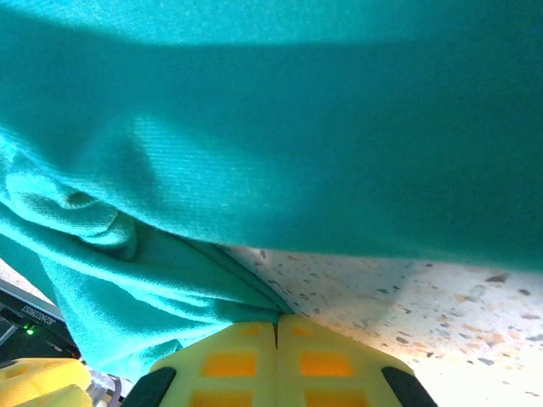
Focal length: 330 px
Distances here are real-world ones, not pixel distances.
distance the point at (14,55) to the point at (25,322):
347mm
distance the point at (170,270) to the point at (58,217):
30mm
distance the point at (101,255) to the point at (42,87):
43mm
